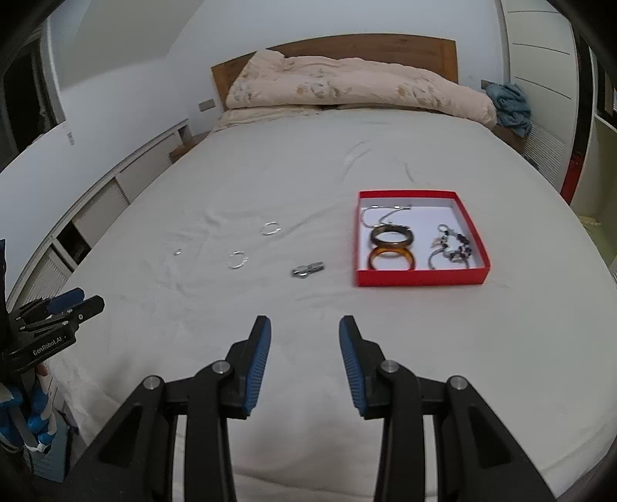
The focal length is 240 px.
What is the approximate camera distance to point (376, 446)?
0.187 m

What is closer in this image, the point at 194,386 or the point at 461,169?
the point at 194,386

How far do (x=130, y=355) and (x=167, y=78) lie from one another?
2.212m

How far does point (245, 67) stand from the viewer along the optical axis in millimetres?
1190

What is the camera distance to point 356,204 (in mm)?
476

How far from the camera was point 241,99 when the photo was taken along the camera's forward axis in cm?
121.2

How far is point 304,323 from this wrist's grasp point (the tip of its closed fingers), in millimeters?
191

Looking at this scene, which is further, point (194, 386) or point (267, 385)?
point (267, 385)

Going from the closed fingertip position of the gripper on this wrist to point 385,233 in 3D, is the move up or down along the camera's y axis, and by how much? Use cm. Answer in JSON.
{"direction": "up", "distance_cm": 8.4}

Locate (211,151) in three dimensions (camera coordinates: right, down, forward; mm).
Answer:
(-465, -536, 1020)

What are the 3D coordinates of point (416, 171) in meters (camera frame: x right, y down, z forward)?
(0.291, -0.231, 0.542)

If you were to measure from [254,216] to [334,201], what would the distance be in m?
0.178

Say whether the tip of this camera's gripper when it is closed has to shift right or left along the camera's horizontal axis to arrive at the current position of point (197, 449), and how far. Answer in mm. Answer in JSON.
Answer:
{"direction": "left", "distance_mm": 29}

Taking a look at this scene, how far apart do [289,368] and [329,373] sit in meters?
0.050

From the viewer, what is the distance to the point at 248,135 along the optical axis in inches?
42.43

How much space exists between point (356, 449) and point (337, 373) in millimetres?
98

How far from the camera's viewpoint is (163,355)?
306 millimetres

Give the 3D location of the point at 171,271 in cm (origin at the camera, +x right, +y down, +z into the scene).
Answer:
(-28.3, 2.4, 44.2)

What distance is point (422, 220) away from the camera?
15.89 inches

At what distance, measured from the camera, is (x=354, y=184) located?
0.535 meters

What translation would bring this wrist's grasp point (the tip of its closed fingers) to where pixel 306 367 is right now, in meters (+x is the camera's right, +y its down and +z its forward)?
(0.000, 0.094, 0.141)

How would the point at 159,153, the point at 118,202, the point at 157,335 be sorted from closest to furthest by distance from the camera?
the point at 157,335 < the point at 118,202 < the point at 159,153

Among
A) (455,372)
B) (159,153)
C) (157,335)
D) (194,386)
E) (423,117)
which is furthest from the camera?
(159,153)

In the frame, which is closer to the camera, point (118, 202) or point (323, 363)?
point (323, 363)

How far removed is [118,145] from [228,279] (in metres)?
1.594

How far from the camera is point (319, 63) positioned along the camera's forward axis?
1.131 m

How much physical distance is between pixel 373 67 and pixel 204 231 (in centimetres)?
140.4
